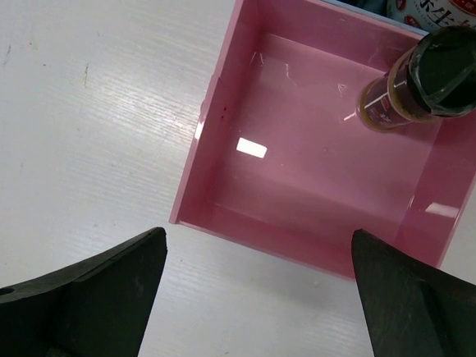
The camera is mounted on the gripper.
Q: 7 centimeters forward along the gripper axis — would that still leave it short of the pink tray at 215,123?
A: Yes.
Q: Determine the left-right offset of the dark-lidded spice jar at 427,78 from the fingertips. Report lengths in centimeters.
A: 7.7 centimeters right.
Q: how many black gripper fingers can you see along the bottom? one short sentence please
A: there are two black gripper fingers.
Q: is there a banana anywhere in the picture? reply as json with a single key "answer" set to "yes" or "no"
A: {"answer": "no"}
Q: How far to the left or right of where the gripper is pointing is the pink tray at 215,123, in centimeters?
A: 3.0 centimeters left.
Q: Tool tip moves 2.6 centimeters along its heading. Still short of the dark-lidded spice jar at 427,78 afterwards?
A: Yes.
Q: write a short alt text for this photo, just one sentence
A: a robot gripper hovers over a pink bin with a dark-lidded jar in it, on a pale wood-look surface.
